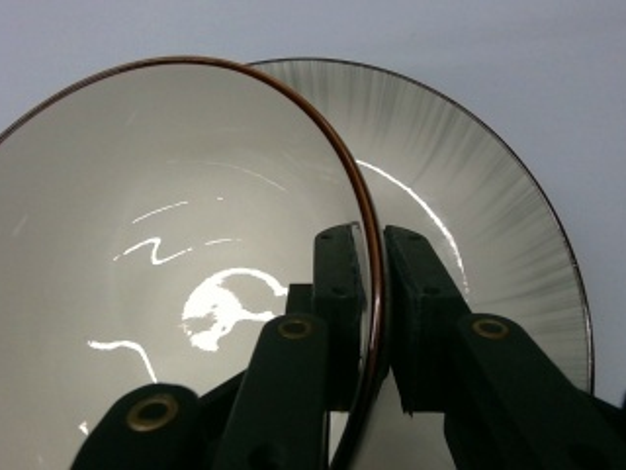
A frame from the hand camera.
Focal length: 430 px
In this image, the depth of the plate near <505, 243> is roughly 12 centimeters.
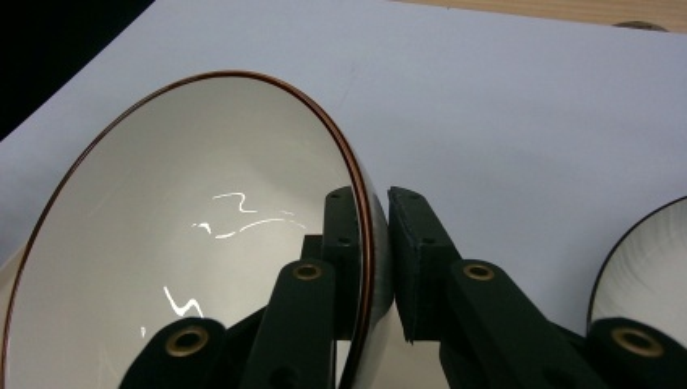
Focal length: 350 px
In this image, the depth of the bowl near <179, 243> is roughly 14 centimeters.
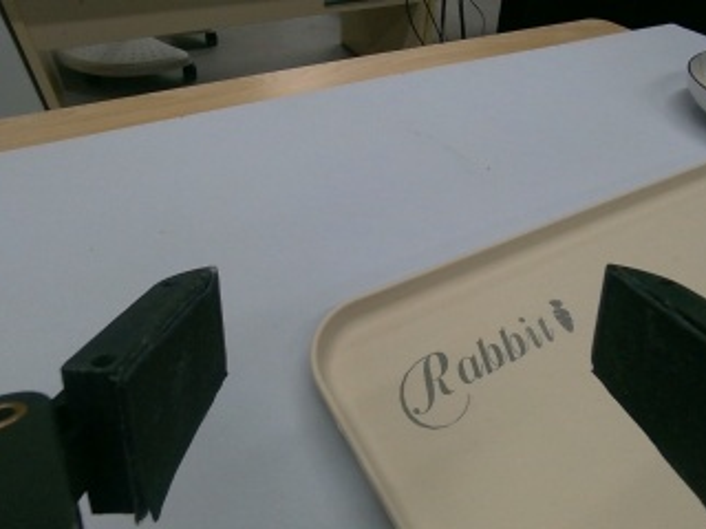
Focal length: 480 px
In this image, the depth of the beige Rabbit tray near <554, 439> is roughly 19 centimeters.
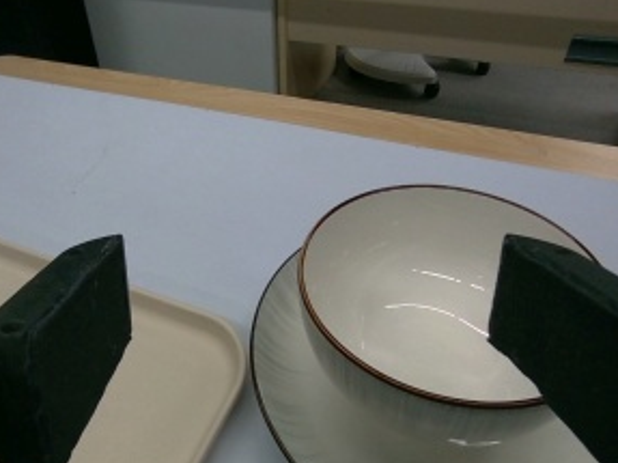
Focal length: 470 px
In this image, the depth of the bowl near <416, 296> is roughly 23 centimeters.
